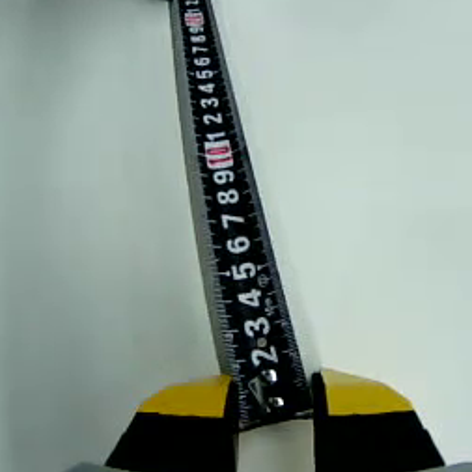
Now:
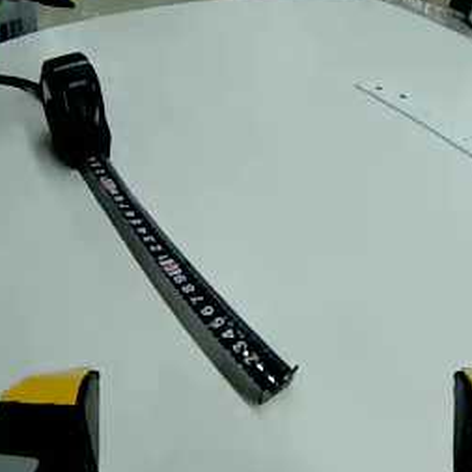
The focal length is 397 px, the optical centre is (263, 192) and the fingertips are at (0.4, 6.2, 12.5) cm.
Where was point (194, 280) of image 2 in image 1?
[243, 186]
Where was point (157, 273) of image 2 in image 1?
[193, 158]
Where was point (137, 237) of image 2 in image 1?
[191, 95]
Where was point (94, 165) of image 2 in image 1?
out of view
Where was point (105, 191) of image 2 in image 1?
[183, 25]
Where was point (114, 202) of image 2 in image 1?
[188, 42]
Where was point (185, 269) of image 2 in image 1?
[239, 163]
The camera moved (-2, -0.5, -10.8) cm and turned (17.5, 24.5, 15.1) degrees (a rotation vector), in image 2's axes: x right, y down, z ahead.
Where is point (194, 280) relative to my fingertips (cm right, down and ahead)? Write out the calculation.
Match in image 1: (243, 186)
Lens distortion: small
With the camera's turn undone = (243, 186) rotated by (-17.5, -24.5, -15.1) degrees = (69, 351)
Parallax in x = 69 − 194 = -125 px
Pixels from centre = 69 − 263 = -194 px
Depth = (focal length × move right − pixels from centre × move ahead) ÷ parallax = (397 × (-2) − (-194) × (-10.8)) ÷ (-125) = (-794 − 2095.2) ÷ (-125) = -2889.2 ÷ (-125) = 23.1 cm
Right of the camera ≈ -4.1 cm
Down from the camera ≈ 5.3 cm
Offset = (right, down, depth) − fingertips = (-4.1, 5.3, 23.1) − (0.4, 6.2, 12.5) = (-4.5, -0.9, 10.6) cm
Would closing now pinch that exact spot? no
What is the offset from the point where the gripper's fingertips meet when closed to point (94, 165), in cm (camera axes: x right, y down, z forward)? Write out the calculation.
Match in image 1: out of view, so can't triangulate
Estimated depth ≈ 31.3 cm
Right of the camera ≈ -14.3 cm
Down from the camera ≈ -2.3 cm
Offset = (right, down, depth) − fingertips = (-14.3, -2.3, 31.3) − (0.4, 6.2, 12.5) = (-14.7, -8.5, 18.8) cm
Would closing now pinch that exact spot? no
